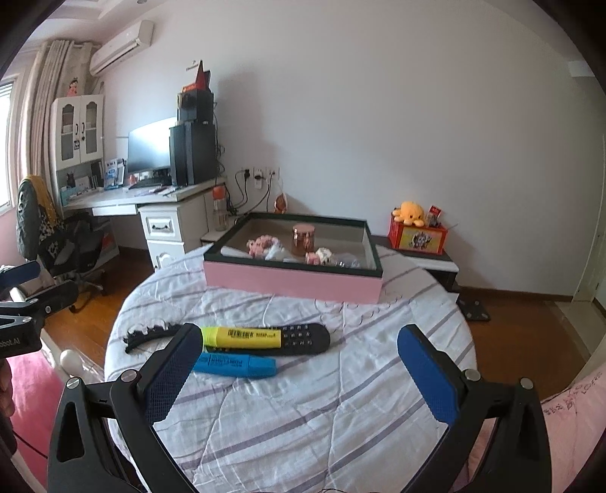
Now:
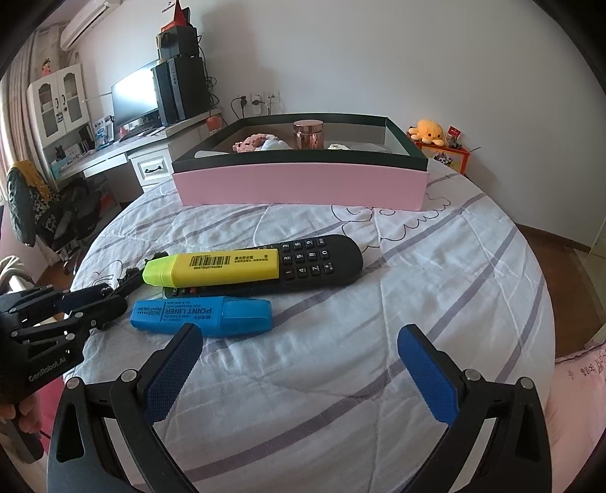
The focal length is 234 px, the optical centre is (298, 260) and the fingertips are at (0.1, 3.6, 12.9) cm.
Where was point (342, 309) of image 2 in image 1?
[316, 366]
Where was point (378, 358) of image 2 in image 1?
[334, 391]
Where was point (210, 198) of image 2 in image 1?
[229, 283]
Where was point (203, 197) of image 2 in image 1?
[223, 282]
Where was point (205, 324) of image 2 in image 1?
[238, 369]
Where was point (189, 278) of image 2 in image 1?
[227, 342]
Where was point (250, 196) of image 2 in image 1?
[259, 287]
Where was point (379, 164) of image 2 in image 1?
[349, 274]
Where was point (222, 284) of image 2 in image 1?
[247, 347]
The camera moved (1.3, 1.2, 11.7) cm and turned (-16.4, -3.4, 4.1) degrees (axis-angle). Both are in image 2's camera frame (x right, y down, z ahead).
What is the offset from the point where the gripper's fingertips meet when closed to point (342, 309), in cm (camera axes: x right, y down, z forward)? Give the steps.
In image 1: (316, 366)
Lens distortion: too large to triangulate
Depth by eye: about 14.1 cm
Right of the camera: about 2.8 cm
Down from the camera: about 3.1 cm
Offset = (right, down, depth) - fingertips = (2.8, 3.1, 14.1) - (0.1, 3.6, 12.9) = (2.7, -0.5, 1.2) cm
Between the fingers? maybe
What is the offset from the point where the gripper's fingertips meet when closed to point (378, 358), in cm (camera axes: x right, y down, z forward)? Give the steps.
In image 1: (334, 391)
Lens distortion: too large to triangulate
Depth by eye: about 11.4 cm
Right of the camera: about 4.4 cm
Down from the camera: about 5.4 cm
Offset = (right, down, depth) - fingertips = (4.4, 5.4, 11.4) - (0.1, 3.6, 12.9) = (4.3, 1.8, -1.5) cm
Between the fingers? maybe
